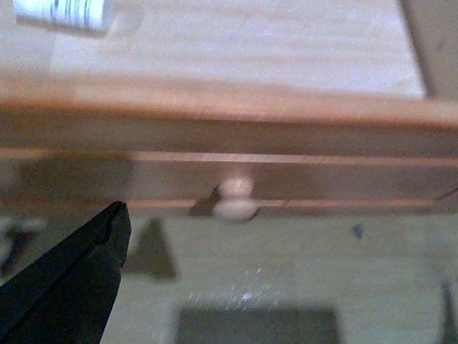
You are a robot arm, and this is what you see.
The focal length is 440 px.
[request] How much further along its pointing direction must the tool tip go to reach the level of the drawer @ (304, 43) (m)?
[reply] Around 0.260 m forward.
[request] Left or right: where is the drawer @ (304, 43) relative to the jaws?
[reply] Right.
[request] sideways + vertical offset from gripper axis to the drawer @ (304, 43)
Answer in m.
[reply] You'd move 0.026 m right and 0.045 m down.
